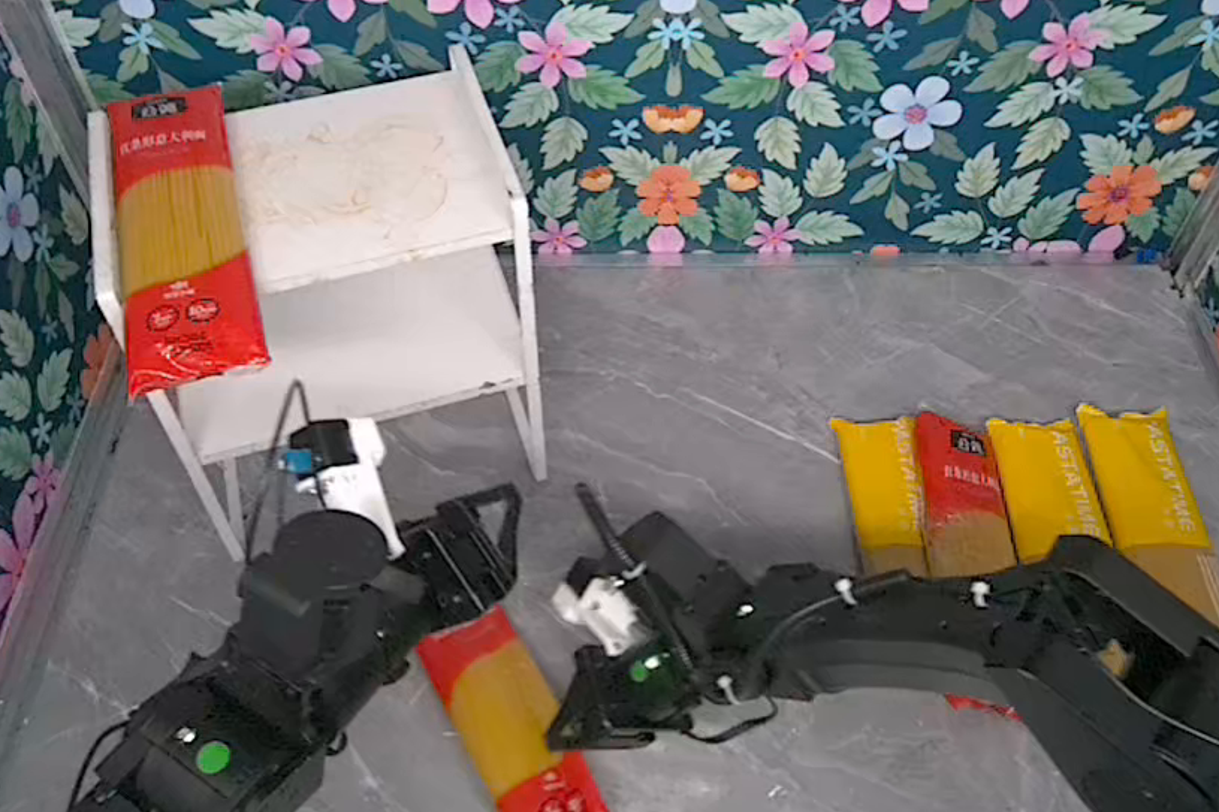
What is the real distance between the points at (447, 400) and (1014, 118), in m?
0.651
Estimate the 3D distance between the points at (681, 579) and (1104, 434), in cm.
54.1
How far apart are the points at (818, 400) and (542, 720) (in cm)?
43.4
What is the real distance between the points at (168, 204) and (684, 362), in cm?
55.2
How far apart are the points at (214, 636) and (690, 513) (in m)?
0.442
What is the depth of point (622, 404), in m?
1.114
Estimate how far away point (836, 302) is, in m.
1.198
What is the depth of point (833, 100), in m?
1.110
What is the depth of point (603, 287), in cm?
121.6
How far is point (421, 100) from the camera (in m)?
0.890
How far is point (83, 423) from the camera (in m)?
1.160
